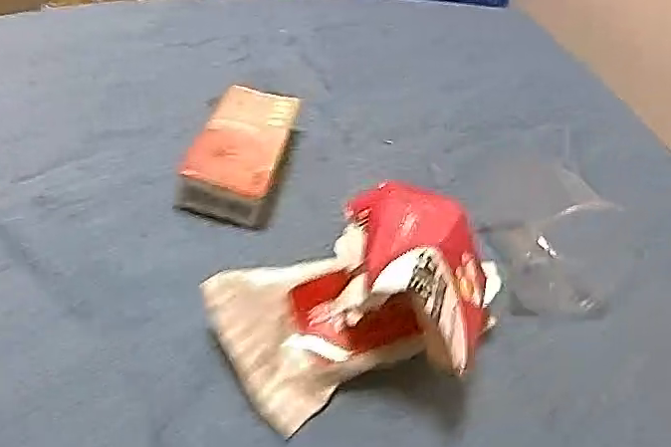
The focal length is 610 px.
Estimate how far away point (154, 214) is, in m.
0.318
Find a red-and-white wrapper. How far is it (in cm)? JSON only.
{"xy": [406, 285], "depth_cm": 23.0}
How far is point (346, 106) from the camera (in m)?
0.420
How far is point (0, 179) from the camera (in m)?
0.313
